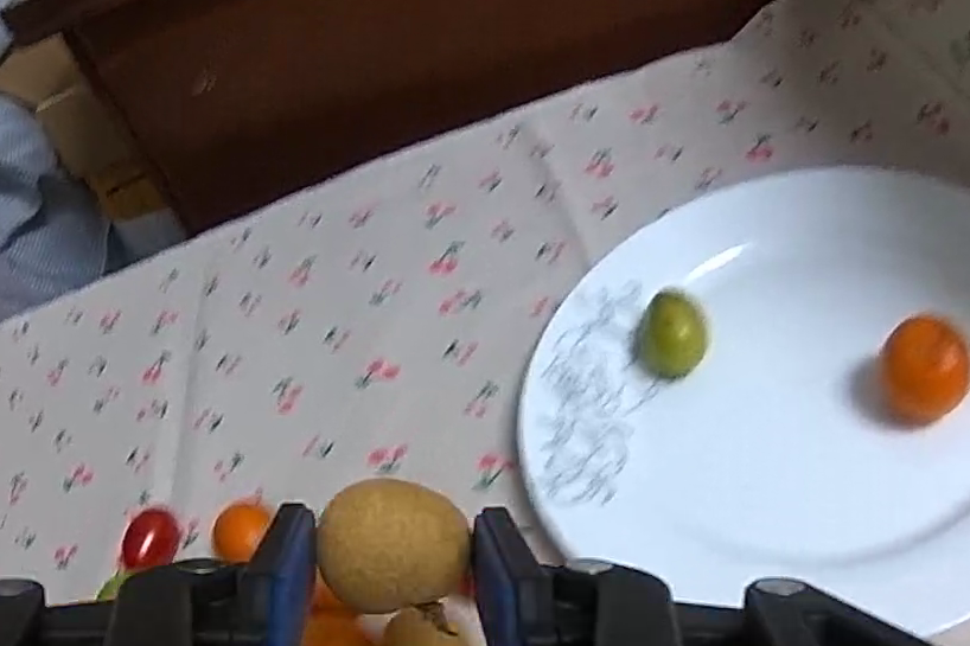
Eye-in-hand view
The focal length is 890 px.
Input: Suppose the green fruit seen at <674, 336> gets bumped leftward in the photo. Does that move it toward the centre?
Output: Yes
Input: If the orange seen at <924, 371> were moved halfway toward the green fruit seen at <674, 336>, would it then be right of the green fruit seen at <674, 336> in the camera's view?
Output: Yes
